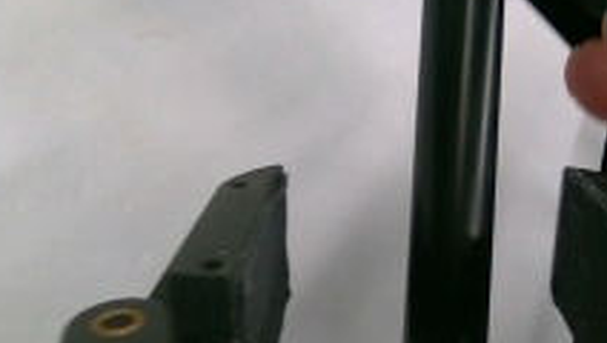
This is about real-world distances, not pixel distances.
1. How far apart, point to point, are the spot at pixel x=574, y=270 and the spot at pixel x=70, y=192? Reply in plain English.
Estimated: 122 mm.
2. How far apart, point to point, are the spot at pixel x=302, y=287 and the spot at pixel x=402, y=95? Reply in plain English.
Estimated: 122 mm.
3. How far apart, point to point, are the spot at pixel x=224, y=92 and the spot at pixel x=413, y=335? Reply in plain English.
Estimated: 135 mm.
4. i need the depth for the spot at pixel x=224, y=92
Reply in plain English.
Somewhere near 216 mm.
